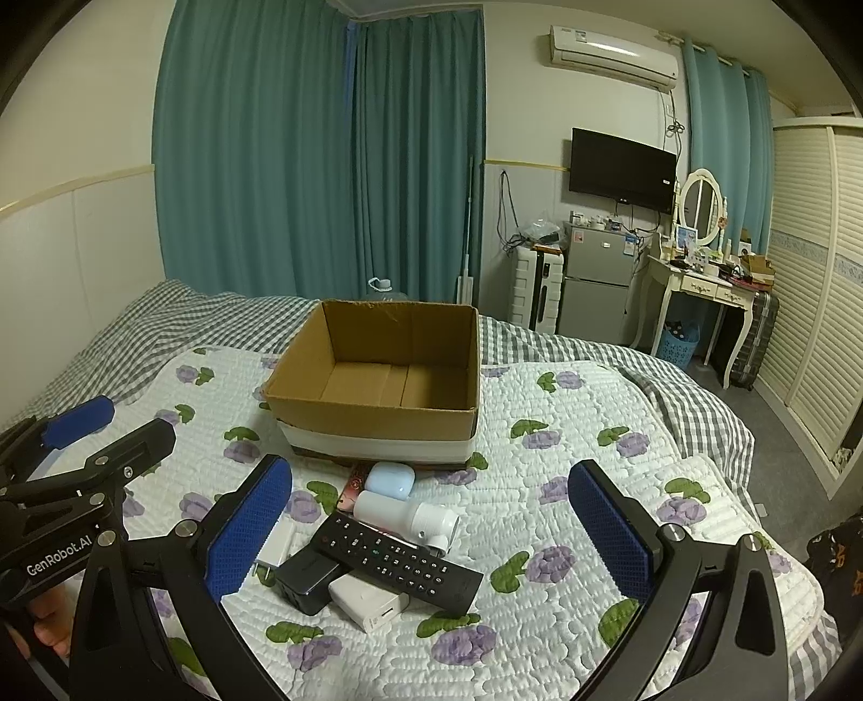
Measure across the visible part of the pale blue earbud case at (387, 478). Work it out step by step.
Physical span ≈ 4.8 cm
Opposite edges: (368, 474), (413, 485)
Span in pixels = √((413 − 368)² + (485 − 474)²) = 46 px
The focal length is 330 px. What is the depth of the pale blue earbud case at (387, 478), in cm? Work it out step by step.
Distance from the camera = focal length × physical span / span in pixels = 330 × 4.8 / 46 = 34.4 cm
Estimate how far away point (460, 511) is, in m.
0.312
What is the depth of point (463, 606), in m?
0.204
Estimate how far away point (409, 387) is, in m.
0.466
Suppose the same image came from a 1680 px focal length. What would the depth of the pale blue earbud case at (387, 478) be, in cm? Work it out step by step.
Distance from the camera = focal length × physical span / span in pixels = 1680 × 4.8 / 46 = 175.3 cm
